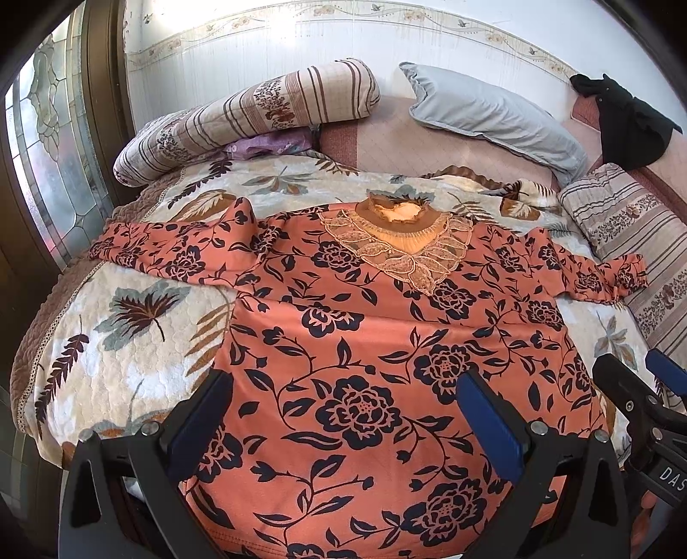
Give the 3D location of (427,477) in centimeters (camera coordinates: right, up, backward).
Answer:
(7.4, -15.8, -18.1)

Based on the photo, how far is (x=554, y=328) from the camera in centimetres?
27.8

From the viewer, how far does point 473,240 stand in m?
0.426

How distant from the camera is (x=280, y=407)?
222 mm

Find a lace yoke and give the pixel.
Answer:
(404,254)

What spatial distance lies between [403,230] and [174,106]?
1094 mm

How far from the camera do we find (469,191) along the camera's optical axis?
0.580 meters

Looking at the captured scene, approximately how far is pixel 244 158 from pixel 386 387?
0.616 meters

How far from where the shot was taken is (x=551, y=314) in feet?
1.012

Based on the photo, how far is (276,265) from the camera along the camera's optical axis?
0.349 meters

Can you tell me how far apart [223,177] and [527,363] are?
27.85 inches

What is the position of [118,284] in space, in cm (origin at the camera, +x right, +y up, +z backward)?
(-36.7, 1.7, -31.6)

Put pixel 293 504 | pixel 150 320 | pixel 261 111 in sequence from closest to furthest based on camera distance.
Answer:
pixel 293 504 < pixel 150 320 < pixel 261 111

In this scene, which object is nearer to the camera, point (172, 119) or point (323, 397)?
point (323, 397)

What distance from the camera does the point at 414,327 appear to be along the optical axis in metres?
0.276

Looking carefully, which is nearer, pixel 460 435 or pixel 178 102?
pixel 460 435

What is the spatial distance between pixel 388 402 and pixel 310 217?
0.334m

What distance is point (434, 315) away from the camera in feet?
1.033

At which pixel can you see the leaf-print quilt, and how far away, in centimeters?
[129,327], 26.4 centimeters

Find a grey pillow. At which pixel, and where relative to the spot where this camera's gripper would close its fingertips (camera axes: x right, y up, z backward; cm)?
(494, 116), offset (37.4, 47.4, -32.7)

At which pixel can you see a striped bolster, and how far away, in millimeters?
(253, 116), 461 millimeters
